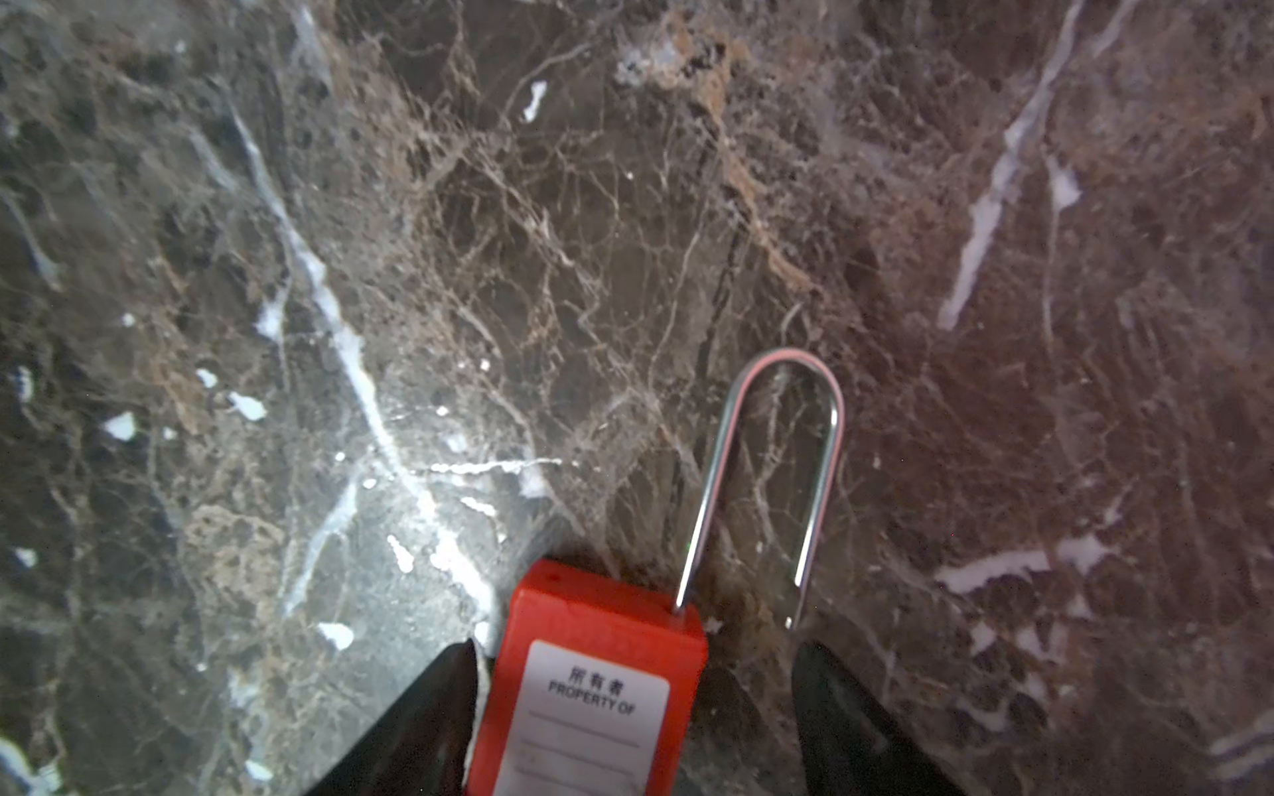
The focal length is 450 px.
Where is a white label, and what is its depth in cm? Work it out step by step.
Location: (590, 708)
Endpoints: (513, 716), (654, 752)
Size in the image = √((654 - 513)² + (752 - 716)²) = 146 px
Real size ≈ 2.7 cm
Distance from the camera = focal length · real size / size in the image = 450 · 2.7 / 146 = 8.3 cm
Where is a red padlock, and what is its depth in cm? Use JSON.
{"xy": [604, 651], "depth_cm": 8.5}
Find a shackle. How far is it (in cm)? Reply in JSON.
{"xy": [780, 355], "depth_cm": 10.4}
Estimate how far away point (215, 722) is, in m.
0.10
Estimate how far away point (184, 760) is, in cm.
10.5
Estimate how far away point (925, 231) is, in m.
0.10
